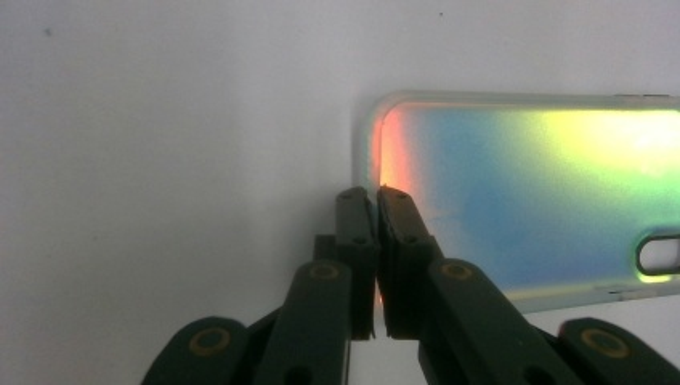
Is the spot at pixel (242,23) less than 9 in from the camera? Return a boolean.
True

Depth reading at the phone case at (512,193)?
5.0 in

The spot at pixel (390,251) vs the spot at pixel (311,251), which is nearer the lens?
The spot at pixel (390,251)

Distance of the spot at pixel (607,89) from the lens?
5.2 in

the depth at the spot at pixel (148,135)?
3.8 in

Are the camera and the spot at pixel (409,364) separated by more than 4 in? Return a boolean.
True

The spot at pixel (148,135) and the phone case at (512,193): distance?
4.8 in

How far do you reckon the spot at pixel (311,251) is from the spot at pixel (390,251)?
1.7 in

